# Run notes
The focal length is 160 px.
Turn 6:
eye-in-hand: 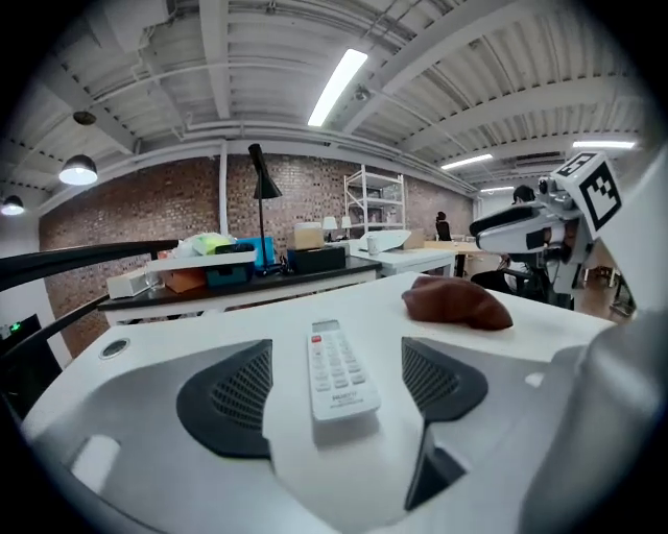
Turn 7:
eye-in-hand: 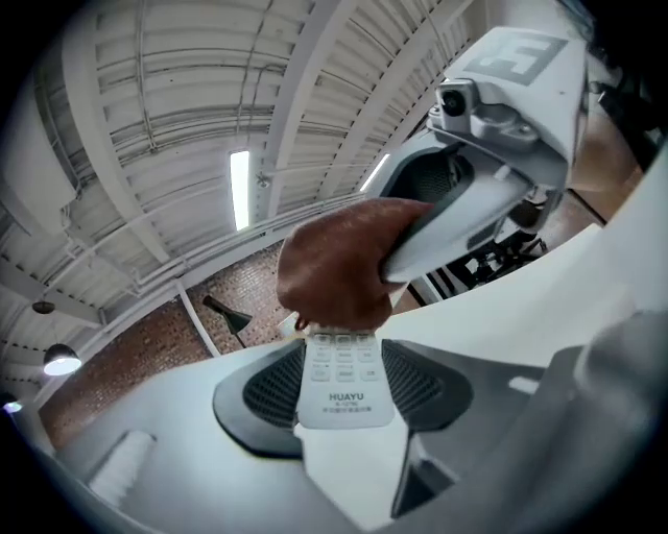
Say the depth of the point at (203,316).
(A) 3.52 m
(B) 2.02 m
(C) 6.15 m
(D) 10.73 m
B
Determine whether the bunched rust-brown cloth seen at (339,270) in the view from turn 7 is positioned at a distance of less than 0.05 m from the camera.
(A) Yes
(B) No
B
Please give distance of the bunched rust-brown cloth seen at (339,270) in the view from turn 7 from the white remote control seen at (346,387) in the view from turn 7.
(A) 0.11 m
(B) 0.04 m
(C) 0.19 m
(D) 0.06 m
D
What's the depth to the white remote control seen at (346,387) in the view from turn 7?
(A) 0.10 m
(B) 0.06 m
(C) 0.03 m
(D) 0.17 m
B
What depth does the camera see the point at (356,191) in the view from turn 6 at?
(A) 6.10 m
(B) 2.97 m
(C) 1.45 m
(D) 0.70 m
B
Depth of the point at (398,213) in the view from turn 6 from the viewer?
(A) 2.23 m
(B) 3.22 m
B
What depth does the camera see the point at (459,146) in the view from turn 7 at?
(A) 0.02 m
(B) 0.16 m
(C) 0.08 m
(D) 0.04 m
C
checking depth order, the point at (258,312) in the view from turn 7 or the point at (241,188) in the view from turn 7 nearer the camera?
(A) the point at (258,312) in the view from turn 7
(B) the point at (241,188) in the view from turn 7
B
